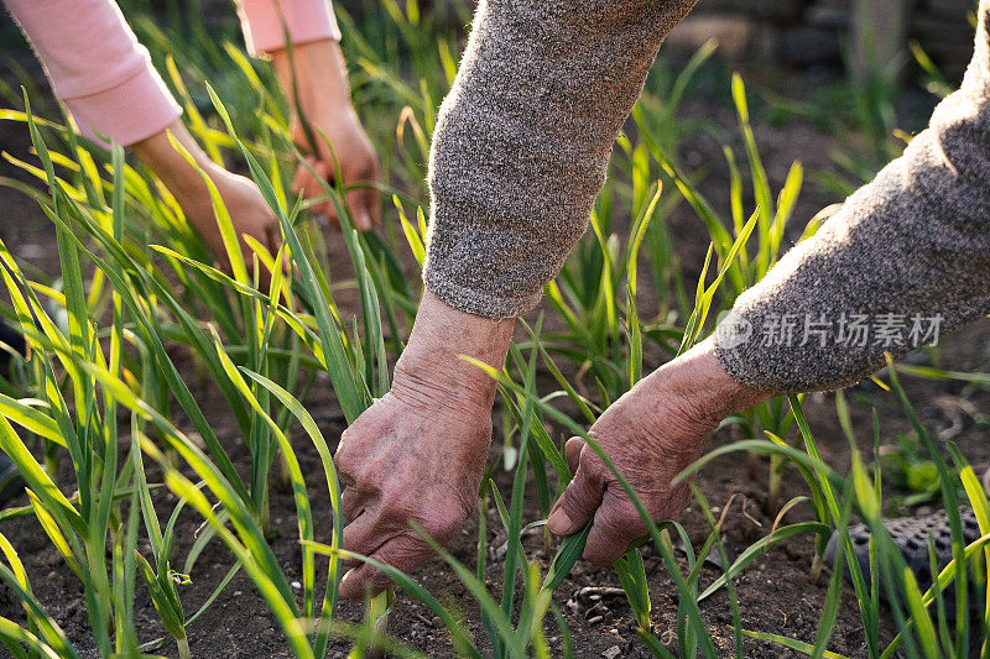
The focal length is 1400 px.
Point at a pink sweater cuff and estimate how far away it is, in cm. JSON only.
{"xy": [126, 109], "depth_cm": 117.8}
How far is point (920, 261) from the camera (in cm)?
86.7
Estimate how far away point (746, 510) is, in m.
1.229
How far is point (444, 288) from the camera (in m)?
0.954
